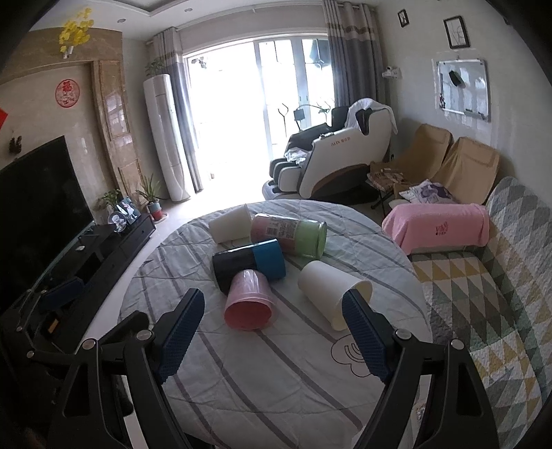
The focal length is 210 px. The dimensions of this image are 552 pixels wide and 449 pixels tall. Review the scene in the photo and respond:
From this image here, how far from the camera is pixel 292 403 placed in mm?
177

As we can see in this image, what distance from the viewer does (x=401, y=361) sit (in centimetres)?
5.5

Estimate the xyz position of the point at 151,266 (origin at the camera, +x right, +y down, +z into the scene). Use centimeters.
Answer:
(-25.7, 6.4, 40.0)

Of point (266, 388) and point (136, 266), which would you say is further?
point (136, 266)

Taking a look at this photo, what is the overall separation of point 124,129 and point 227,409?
254.9 cm

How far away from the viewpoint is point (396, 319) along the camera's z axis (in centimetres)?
24.1

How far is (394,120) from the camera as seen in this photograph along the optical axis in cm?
160.4

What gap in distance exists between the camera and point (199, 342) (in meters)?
0.254

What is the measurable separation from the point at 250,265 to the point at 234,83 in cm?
306.4

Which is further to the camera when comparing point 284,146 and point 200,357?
point 284,146

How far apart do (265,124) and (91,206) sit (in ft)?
7.583

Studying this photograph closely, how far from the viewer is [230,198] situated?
2450 millimetres

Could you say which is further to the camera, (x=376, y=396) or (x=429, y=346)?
(x=376, y=396)

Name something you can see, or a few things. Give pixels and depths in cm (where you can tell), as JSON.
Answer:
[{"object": "patterned quilt", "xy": [490, 276]}, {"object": "TV", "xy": [38, 193]}, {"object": "pink-and-green cup", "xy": [289, 234], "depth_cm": 35.7}, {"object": "black-and-blue cup", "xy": [249, 263], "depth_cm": 30.9}, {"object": "pink towel", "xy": [438, 226], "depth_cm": 70.5}, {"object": "massage chair", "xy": [331, 162], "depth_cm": 165.0}]

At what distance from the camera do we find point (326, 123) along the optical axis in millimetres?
2118

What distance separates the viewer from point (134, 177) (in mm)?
1959

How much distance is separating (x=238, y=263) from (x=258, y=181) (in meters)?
2.603

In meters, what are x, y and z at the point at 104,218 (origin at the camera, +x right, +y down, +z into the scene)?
(-1.638, -0.178, 1.597)
